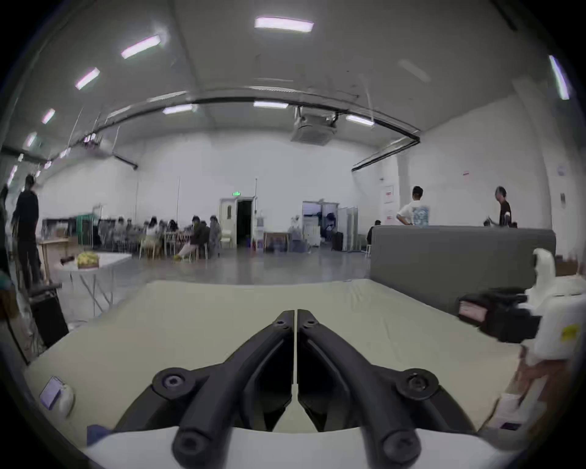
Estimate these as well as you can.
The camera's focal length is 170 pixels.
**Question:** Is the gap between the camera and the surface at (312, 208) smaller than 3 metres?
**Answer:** no

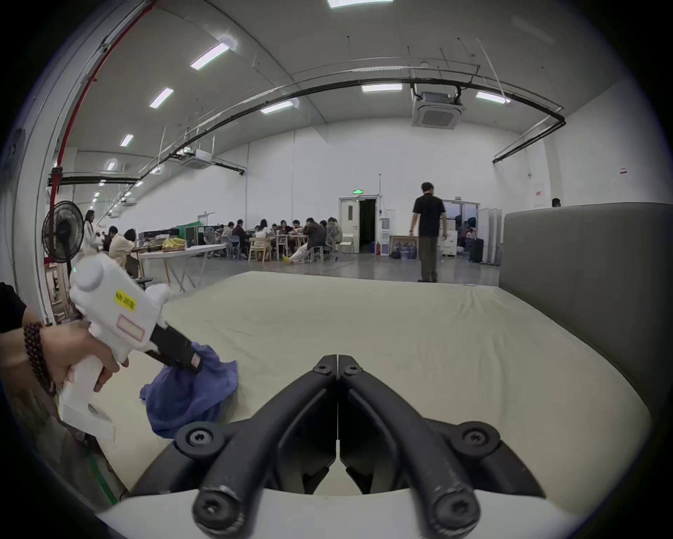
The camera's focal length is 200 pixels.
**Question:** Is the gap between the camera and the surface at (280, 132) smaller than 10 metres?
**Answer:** yes

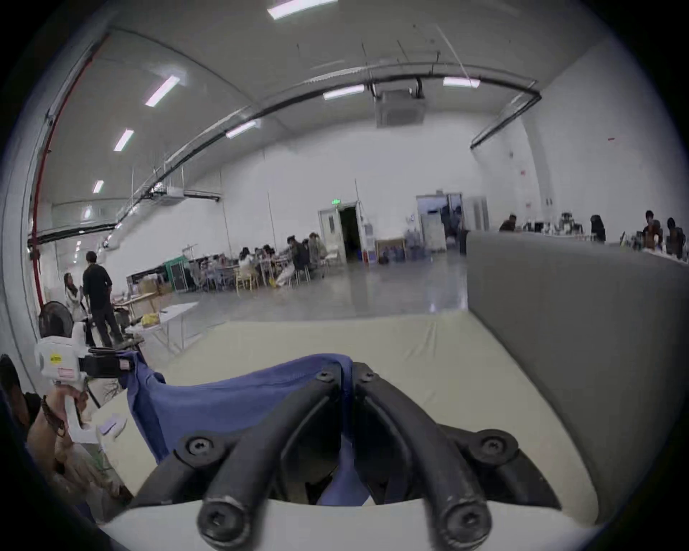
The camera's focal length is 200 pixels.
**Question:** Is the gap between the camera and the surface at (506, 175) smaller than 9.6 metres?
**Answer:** yes

